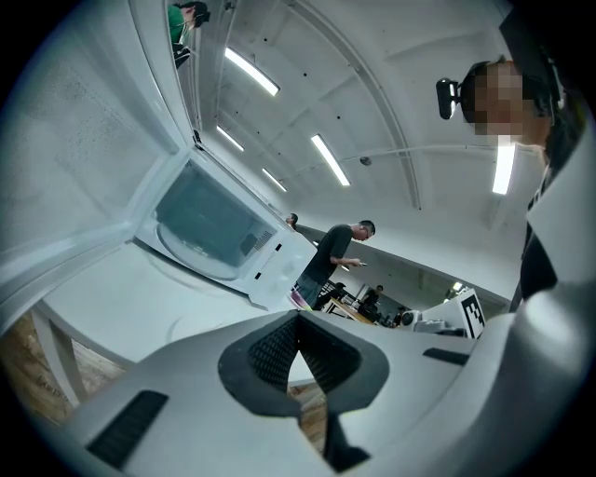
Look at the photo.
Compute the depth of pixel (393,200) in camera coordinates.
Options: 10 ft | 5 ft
10 ft
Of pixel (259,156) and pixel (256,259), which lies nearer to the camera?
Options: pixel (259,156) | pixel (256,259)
pixel (256,259)
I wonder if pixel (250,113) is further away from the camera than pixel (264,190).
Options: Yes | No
No
